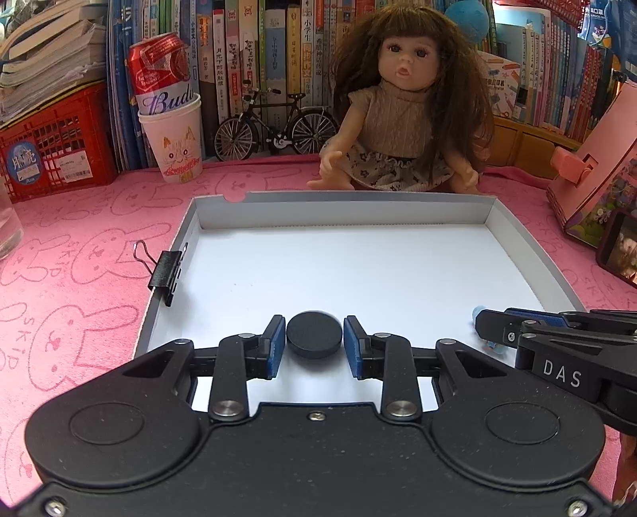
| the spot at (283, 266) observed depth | 9 in |
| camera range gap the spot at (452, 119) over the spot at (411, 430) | 9 in |
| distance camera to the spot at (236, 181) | 13 in |
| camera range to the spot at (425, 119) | 11 in |
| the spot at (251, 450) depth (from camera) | 2 in |
